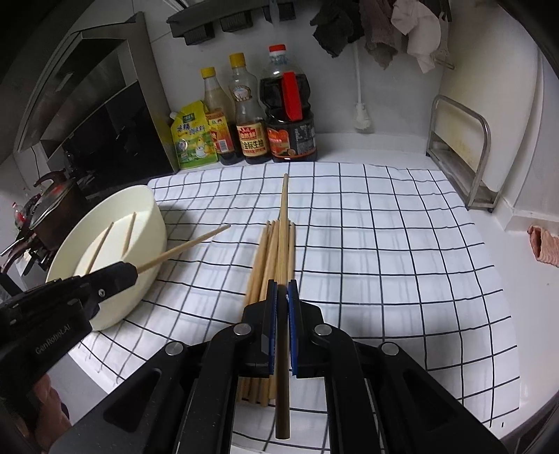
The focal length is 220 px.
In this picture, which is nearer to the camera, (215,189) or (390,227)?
(390,227)

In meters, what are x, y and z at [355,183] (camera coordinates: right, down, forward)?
(0.130, -0.094, 0.348)

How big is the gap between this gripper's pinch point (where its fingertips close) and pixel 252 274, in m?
0.137

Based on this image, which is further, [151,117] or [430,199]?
[151,117]

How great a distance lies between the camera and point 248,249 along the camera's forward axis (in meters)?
0.292

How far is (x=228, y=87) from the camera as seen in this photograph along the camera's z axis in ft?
1.172

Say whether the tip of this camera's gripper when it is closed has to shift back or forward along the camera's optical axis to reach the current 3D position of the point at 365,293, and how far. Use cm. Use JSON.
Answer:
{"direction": "forward", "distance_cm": 9.2}

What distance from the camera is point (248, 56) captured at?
1.093 ft

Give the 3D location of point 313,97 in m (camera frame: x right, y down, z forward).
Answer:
(0.074, -0.314, 0.402)

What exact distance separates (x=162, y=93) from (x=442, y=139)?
70.3 centimetres

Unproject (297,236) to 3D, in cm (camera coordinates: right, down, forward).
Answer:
(2.3, -0.3, 29.6)

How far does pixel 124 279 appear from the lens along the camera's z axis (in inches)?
4.81

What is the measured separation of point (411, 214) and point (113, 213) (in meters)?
0.573

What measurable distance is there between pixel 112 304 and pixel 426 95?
688 mm

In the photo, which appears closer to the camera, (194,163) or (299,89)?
(299,89)

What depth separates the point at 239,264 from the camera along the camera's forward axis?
277mm

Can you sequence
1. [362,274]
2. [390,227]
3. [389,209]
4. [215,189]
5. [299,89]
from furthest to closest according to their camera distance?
1. [215,189]
2. [299,89]
3. [389,209]
4. [390,227]
5. [362,274]

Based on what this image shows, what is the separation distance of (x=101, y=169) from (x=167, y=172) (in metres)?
0.330

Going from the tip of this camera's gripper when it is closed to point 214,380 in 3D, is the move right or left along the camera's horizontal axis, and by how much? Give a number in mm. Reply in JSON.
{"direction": "left", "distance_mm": 20}

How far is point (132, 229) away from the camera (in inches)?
13.28

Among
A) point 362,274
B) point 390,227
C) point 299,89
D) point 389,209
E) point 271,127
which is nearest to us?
point 362,274

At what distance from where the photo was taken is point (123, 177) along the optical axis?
1.830ft

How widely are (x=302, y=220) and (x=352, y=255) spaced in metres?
0.096

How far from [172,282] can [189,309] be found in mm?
58

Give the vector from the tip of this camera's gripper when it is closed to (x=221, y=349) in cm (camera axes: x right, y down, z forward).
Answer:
(-2.1, 0.2, -6.4)

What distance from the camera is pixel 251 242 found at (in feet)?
0.985

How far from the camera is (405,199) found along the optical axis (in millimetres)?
307
